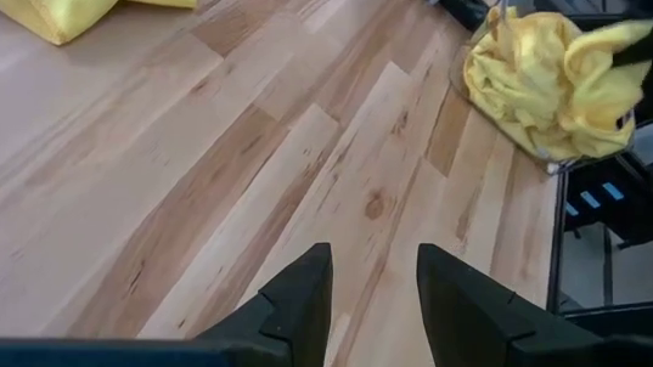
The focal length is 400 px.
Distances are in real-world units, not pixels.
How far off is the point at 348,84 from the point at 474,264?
0.24m

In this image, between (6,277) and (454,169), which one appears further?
(454,169)

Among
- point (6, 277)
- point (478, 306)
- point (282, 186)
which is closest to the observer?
point (478, 306)

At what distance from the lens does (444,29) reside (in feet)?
1.96

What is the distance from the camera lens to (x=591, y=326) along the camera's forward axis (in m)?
1.58

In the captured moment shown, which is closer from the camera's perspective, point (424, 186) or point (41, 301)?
point (41, 301)

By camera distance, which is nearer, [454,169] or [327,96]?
[327,96]

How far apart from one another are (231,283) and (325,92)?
0.22 m

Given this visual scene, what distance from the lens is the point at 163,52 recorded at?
0.34 metres

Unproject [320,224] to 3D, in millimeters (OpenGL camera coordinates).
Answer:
(-5, -36, -350)

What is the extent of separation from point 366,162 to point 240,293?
0.19m

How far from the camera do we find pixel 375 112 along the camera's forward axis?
0.45 metres

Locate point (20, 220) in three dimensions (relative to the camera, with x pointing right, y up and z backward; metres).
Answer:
(-0.188, -0.023, -0.247)

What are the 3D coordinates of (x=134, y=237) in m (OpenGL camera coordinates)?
(-0.132, -0.037, -0.274)

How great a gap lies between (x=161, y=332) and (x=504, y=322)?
0.25 metres

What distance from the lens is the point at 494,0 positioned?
71.4 centimetres

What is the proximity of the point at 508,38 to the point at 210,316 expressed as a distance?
0.46 meters

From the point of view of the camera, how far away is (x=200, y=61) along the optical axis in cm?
36.0

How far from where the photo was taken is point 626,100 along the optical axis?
47.0 cm

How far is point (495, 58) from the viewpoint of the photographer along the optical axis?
0.51 meters

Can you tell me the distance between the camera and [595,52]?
1.506ft

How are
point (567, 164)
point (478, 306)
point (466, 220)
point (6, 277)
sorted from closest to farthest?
point (478, 306) < point (6, 277) < point (466, 220) < point (567, 164)

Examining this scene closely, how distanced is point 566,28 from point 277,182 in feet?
1.32
